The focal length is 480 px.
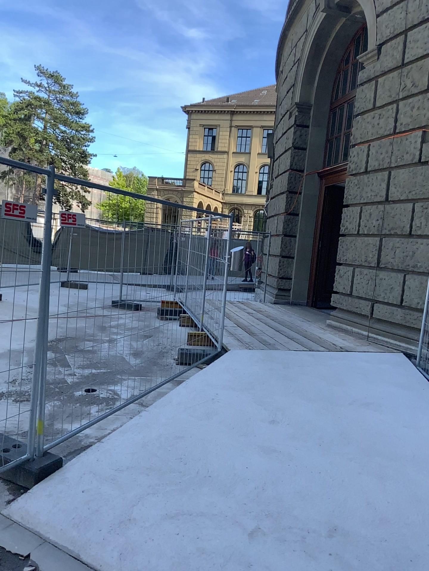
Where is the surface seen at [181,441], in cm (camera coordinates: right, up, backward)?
(-24, -119, -347)

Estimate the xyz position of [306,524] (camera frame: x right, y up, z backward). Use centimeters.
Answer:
(51, -136, -264)

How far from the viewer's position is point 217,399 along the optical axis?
4344mm

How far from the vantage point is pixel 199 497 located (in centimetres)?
282

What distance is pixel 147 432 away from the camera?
358 cm

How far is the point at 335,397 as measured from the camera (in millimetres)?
4559

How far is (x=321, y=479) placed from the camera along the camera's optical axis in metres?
3.09

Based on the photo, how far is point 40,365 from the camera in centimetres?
301

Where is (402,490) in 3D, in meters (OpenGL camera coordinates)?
(1.20, -1.35, -3.03)

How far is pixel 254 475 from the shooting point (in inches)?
122

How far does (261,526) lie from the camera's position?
102 inches

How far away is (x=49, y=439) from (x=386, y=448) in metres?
2.52

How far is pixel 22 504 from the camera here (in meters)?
2.64

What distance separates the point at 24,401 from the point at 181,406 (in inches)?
54.7
